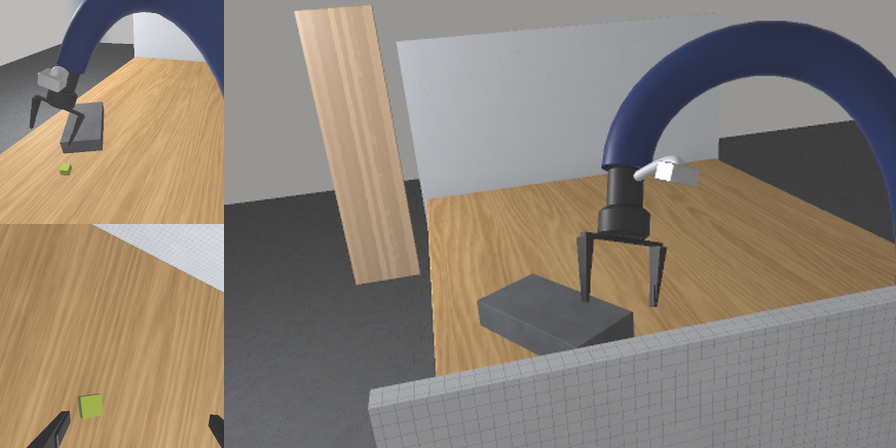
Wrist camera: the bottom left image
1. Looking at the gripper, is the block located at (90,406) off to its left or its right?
Left
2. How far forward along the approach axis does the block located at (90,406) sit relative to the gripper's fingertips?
Approximately 9.7 centimeters
